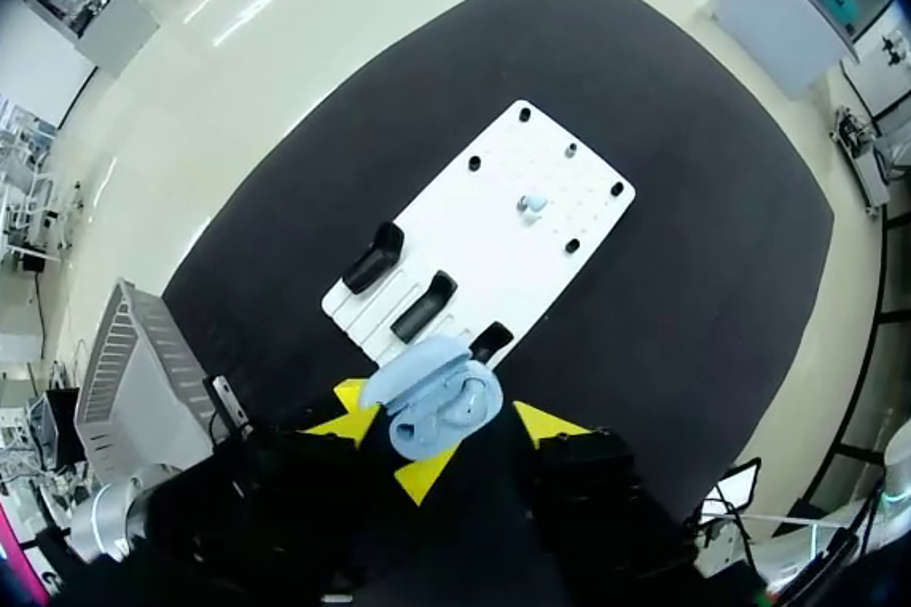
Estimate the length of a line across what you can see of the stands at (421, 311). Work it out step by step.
Real size ~ 6.7 cm
Edges: (398, 338), (452, 277)
Size in the image = sqrt((452 - 398)**2 + (338 - 277)**2) = 81 px
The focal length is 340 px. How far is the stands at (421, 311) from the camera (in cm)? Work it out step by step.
Distance = focal length * real size / size in the image = 340 * 6.7 / 81 = 28.1 cm
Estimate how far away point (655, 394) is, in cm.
28.8
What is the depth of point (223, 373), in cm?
30.4
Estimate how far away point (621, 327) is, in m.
0.30
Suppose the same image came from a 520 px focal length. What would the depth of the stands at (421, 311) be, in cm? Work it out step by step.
Distance = focal length * real size / size in the image = 520 * 6.7 / 81 = 43.0 cm
